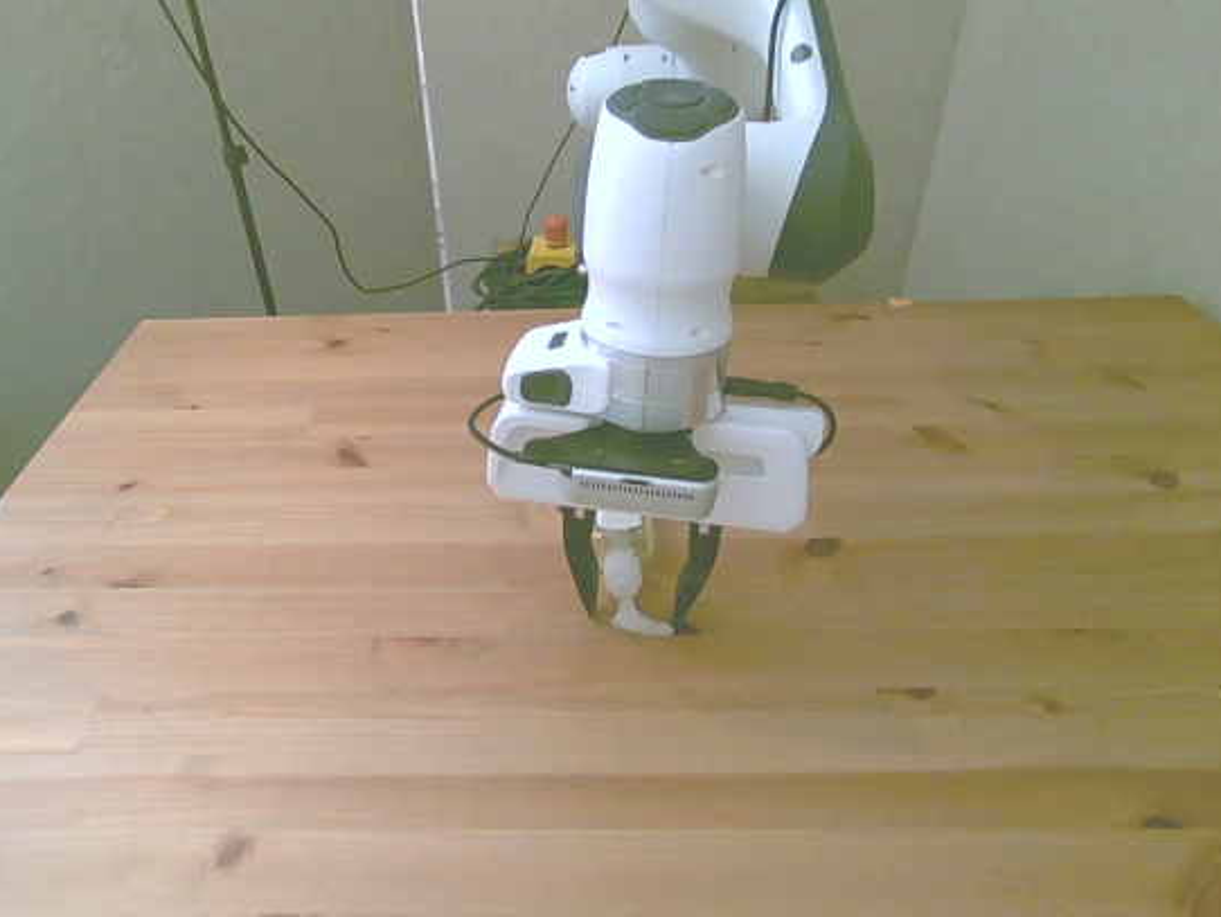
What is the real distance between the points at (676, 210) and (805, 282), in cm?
14.9
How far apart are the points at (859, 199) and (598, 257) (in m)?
0.16
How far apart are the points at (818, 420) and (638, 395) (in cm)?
11.3
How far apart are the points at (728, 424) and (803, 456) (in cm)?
4.7
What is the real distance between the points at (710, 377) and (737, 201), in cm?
9.9
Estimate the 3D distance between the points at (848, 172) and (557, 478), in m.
0.25
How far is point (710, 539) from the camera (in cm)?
56.2
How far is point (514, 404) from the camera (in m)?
0.53
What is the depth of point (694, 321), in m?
0.47
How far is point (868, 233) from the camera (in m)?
0.53
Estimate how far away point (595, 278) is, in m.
0.48
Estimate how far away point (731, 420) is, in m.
0.52
